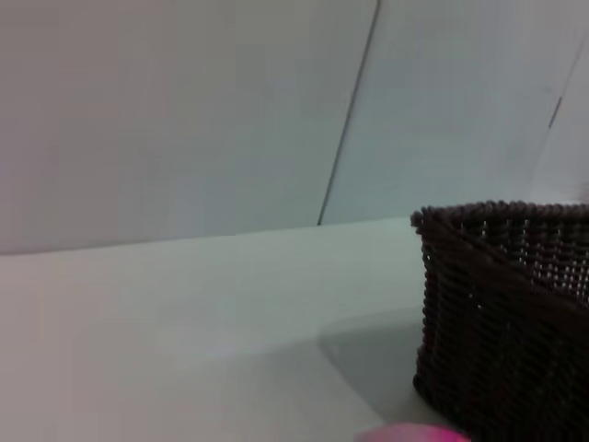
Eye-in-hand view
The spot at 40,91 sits 37.6 centimetres from the camera.
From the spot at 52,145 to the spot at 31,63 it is 5.7 centimetres.
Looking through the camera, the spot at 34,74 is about 37.0 centimetres away.
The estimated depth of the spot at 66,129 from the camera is 39.6 centimetres.
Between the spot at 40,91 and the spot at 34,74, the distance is 1.2 centimetres.
